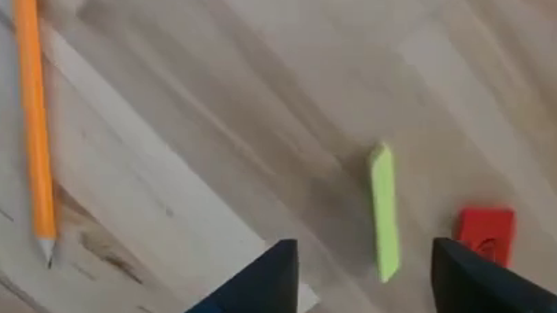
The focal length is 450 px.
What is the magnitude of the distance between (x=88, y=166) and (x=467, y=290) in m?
0.152

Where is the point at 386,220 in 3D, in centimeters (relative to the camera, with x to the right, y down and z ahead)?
(4.1, 2.4, 16.6)

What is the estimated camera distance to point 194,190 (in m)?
0.179

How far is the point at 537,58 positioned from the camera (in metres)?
0.154

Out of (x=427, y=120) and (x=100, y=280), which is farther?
(x=100, y=280)

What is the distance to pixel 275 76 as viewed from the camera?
167 millimetres

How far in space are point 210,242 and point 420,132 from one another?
0.094 metres

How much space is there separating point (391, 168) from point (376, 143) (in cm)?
1.1

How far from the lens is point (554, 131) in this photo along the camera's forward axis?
0.518 feet

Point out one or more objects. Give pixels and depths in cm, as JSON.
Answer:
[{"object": "yellow-green eraser", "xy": [386, 212], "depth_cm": 16.5}, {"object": "red eraser", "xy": [484, 234], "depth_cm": 16.2}, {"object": "orange pencil", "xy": [33, 89], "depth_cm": 17.7}]

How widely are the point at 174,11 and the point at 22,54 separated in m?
0.058

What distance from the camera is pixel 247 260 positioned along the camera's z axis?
18.2cm

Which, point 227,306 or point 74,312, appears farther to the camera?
point 74,312

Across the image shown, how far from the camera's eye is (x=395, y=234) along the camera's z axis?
6.72 inches

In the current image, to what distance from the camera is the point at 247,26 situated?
16.6cm

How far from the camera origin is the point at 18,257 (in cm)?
19.4

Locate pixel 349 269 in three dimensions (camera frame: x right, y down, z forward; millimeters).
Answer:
(29, 46, 178)

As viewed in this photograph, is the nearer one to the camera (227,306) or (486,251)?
(227,306)
